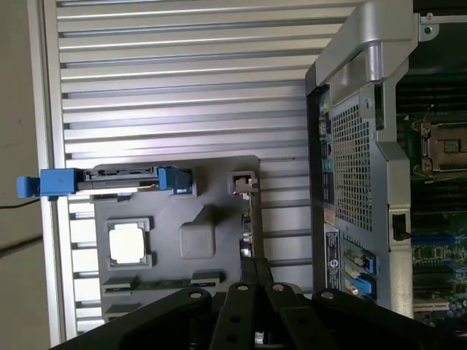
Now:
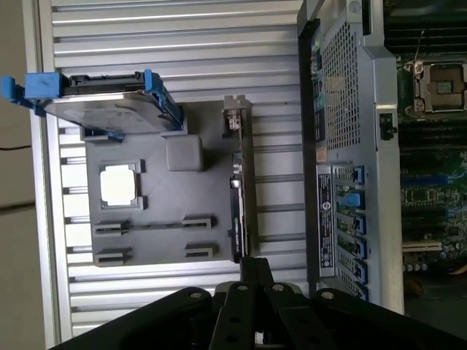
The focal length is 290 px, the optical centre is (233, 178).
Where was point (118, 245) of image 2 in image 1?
[127, 301]
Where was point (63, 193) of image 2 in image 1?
[72, 248]
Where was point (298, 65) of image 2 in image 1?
[306, 122]
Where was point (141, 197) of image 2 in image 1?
[150, 255]
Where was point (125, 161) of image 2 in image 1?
[133, 219]
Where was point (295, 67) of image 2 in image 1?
[303, 122]
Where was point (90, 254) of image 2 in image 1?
[99, 309]
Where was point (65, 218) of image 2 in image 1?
[74, 273]
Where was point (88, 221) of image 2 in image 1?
[97, 275]
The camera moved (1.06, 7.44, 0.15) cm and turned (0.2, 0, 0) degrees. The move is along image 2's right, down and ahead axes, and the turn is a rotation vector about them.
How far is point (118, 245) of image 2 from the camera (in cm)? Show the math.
In image 1: (127, 301)
Lens distortion: small
Without the rotation = (127, 301) rotated by (-0.2, 0, 0) degrees = (127, 302)
Shift in y = 302 - 245 = 57 px
Pixels from centre = 302 - 178 = 124 px
Depth = (focal length * move down - pixels from centre * move ahead) / shift = (290 * 7.44 - 124 * 0.15) / 57 = (2157.6 - 18.6) / 57 = 2139 / 57 = 37.5 cm
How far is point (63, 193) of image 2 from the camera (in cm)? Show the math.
In image 1: (72, 248)
Lens distortion: small
Without the rotation = (72, 248) rotated by (-0.2, 0, 0) degrees = (72, 249)
Shift in y = 249 - 193 = 56 px
Pixels from centre = 249 - 178 = 71 px
Depth = (focal length * move down - pixels from centre * move ahead) / shift = (290 * 7.44 - 71 * 0.15) / 56 = (2157.6 - 10.65) / 56 = 2146.95 / 56 = 38.3 cm
